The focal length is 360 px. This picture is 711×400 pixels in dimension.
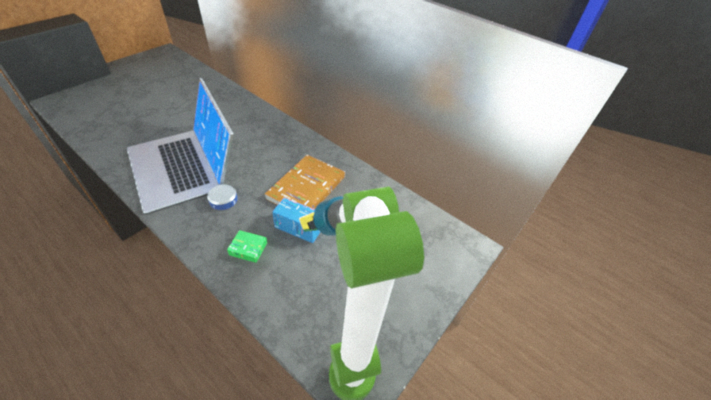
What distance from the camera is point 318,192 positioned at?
1.162 m

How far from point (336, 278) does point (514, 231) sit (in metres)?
0.716

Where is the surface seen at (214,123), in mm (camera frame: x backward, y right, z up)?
(-1148, -449, 244)

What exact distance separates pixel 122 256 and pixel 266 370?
3.539ft

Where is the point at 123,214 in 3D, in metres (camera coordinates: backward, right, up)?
(-2.013, -1.298, -0.082)

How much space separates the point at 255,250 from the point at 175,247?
231 millimetres

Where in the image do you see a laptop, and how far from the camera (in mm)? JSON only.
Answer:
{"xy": [183, 159], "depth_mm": 1239}

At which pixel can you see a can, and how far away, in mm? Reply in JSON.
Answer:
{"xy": [222, 197], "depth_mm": 1106}

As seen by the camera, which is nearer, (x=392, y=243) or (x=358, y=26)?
(x=392, y=243)

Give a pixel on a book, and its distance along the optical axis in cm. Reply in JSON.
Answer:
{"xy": [306, 182], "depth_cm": 118.8}

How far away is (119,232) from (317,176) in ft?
4.933

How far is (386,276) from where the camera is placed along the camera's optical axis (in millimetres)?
410

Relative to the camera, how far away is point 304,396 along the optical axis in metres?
1.619

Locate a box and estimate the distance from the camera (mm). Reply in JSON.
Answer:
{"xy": [290, 219], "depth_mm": 1018}

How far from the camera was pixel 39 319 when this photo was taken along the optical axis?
177.1 cm

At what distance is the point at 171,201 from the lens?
3.648 feet

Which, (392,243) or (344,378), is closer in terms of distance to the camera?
(392,243)

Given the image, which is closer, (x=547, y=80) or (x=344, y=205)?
(x=344, y=205)

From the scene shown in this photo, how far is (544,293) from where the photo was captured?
2.061 meters

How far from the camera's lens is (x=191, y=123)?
4.590ft

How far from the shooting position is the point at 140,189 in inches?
44.74
